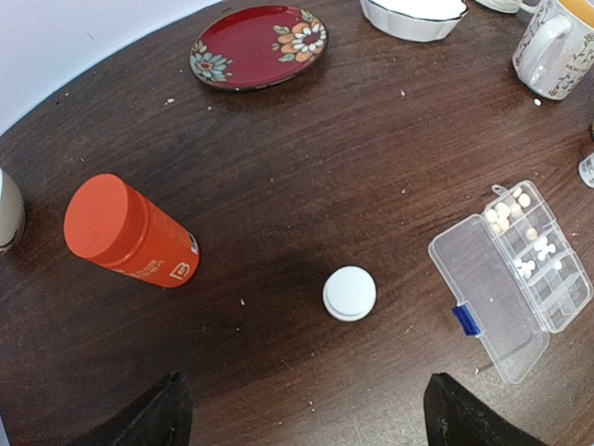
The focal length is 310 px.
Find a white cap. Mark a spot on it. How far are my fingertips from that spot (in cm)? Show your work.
Where the fingertips would meet: at (309, 394), depth ≈ 9.3 cm
White cap: at (349, 290), depth ≈ 17.6 cm
Ahead = object depth − fingertip depth = 17.6 − 9.3 = 8.3 cm
Right of the fingertips ≈ 2.4 cm
Down from the fingertips ≈ -2.0 cm
Distance = √(ahead² + right² + down²) = √(8.3² + 2.4² + (-2.0)²) = 8.9 cm
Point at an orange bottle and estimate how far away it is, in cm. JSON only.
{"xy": [116, 229], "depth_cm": 14.7}
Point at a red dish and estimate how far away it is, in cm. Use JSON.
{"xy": [258, 46], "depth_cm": 31.5}
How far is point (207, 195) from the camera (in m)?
0.268
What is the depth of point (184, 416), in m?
0.091
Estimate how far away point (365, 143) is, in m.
0.273
